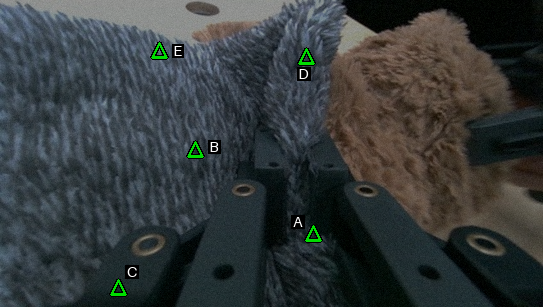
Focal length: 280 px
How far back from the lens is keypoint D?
Relative to the camera, keypoint D sits at a depth of 103 mm.
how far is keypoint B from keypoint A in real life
The direct distance between keypoint A and keypoint B works out to 62 mm.
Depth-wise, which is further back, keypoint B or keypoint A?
Of keypoint B and keypoint A, the one with the larger depth is keypoint B.
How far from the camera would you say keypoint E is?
The depth at keypoint E is 140 mm.
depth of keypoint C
In camera coordinates, keypoint C has a depth of 51 mm.
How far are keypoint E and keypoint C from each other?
Straight-line distance, keypoint E to keypoint C: 121 mm.
